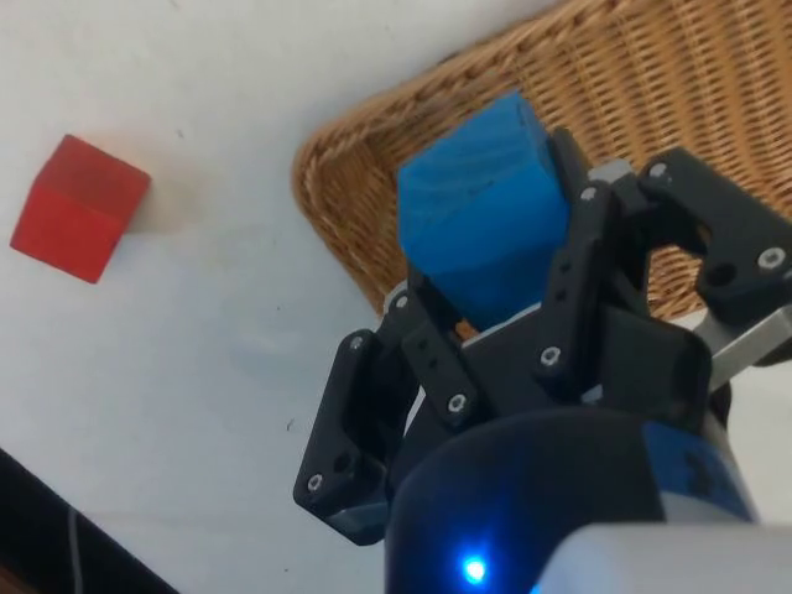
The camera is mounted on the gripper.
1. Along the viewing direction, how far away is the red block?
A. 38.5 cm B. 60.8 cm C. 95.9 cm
A
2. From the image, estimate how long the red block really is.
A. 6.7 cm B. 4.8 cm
A
